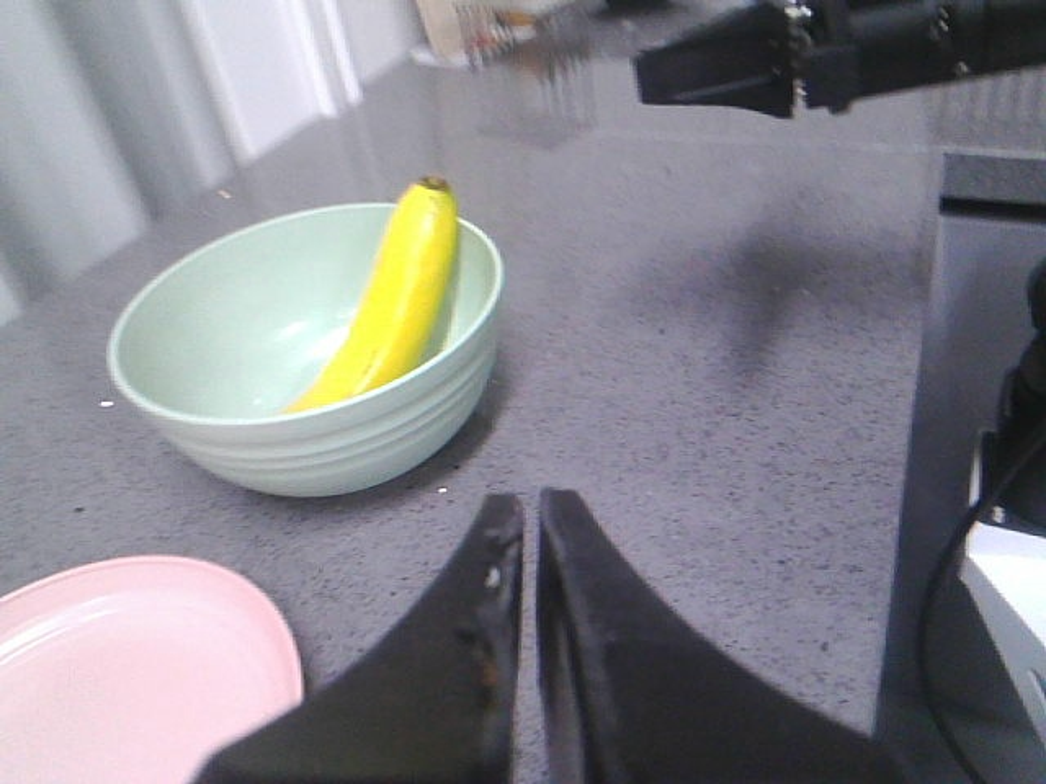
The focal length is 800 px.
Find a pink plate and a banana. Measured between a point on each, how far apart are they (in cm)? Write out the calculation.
Pink plate: pixel (139, 662), depth: about 34.9 cm
Banana: pixel (383, 347), depth: about 42.5 cm
Offset in the image plane: about 16.4 cm
Depth offset = 42.5 - 34.9 = 7.6 cm
Straight-line distance = sqrt(offset in the image plane^2 + depth offset^2) = sqrt(16.4^2 + 7.6^2) = 18.1 cm
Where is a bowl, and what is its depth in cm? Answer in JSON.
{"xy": [234, 330], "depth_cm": 46.7}
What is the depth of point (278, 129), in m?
0.843
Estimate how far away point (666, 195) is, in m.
0.653
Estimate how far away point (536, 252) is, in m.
0.605
